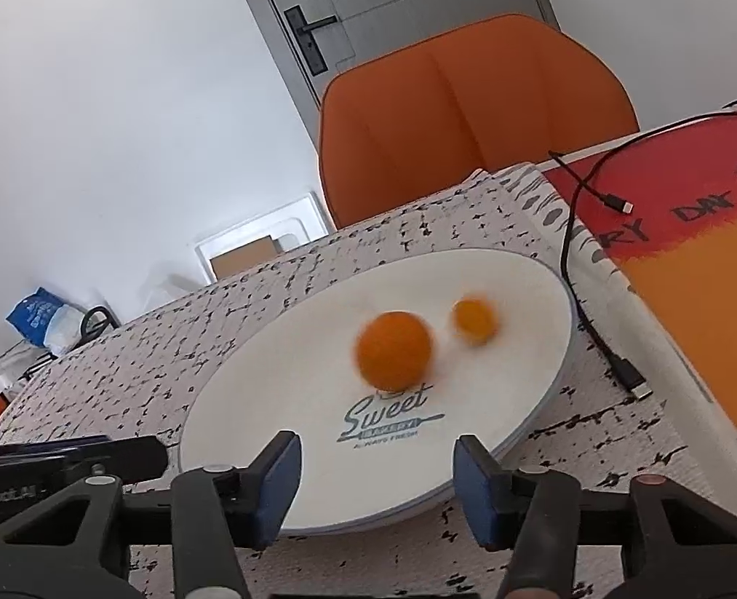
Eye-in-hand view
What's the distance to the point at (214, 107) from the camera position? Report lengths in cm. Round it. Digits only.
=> 166
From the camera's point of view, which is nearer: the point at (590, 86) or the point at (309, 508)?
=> point at (309, 508)
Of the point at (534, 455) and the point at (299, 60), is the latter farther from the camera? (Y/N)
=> Y
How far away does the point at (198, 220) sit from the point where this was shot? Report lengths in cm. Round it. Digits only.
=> 183
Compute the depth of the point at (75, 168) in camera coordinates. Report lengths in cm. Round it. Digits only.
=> 175
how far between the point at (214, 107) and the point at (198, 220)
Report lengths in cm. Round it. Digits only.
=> 40
